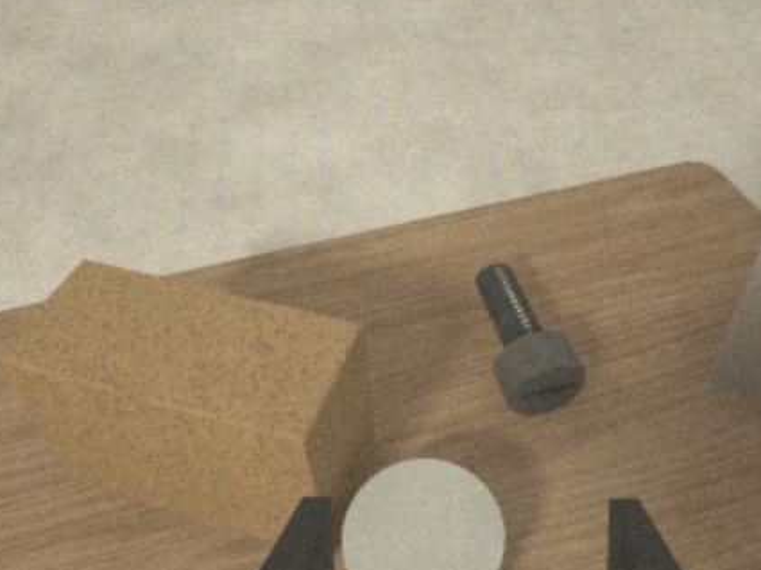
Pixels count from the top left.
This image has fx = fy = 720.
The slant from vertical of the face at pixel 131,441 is 0°.
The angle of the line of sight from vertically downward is 44°.
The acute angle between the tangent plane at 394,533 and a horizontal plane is 0°.
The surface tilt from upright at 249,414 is 89°.
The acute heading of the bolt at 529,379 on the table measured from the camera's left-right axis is 77°.
